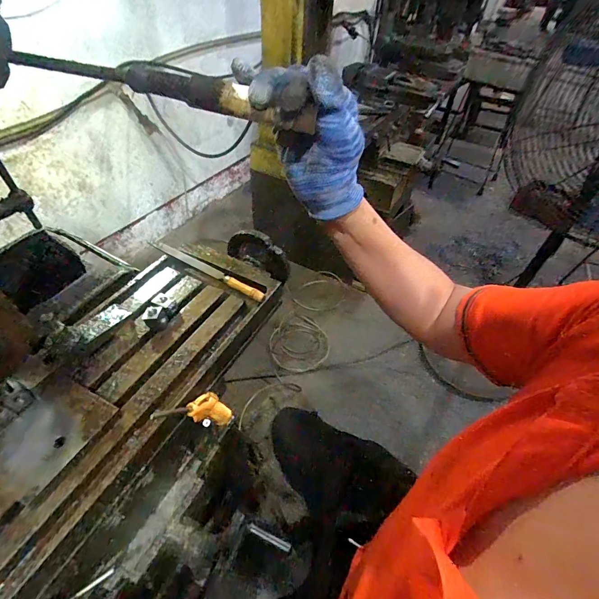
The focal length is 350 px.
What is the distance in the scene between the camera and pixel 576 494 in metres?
0.185

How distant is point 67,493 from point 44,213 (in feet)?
5.190

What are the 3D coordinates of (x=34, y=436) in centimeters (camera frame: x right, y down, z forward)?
(-32.3, 16.7, 43.1)

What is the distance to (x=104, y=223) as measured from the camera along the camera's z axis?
185.0cm

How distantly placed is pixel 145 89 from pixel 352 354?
161.6 cm

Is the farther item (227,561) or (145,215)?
(145,215)

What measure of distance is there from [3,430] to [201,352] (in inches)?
10.07

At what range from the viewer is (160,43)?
5.875ft

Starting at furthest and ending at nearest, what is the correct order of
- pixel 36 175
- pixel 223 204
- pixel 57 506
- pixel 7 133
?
1. pixel 223 204
2. pixel 36 175
3. pixel 7 133
4. pixel 57 506

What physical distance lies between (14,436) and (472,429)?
0.506 m

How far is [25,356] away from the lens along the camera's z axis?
17.96 inches

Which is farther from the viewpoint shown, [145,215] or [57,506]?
[145,215]

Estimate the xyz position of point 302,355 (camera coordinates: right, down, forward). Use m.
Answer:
(0.013, 0.258, 1.623)

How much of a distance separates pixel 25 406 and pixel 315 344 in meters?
1.295

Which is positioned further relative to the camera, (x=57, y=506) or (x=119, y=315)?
(x=119, y=315)

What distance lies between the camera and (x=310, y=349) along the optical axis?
1.646 metres

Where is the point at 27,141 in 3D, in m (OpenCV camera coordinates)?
(-1.045, -0.605, 1.357)

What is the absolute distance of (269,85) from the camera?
267 millimetres

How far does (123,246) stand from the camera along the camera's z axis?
198.9 centimetres

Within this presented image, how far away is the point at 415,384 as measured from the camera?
1.504 meters

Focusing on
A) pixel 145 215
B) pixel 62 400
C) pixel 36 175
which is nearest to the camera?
pixel 62 400

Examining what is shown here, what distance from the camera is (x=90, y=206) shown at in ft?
5.635

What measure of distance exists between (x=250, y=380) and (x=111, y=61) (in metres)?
1.651
